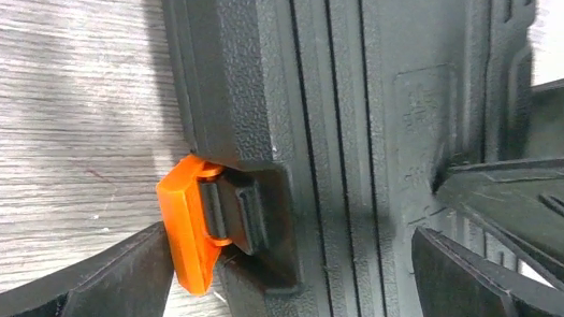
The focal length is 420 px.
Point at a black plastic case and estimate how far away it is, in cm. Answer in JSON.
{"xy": [352, 59], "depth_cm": 13.2}
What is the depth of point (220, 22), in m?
0.111
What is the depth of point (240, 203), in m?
0.130
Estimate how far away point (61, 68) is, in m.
0.145
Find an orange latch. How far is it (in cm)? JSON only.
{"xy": [194, 250], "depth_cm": 13.6}
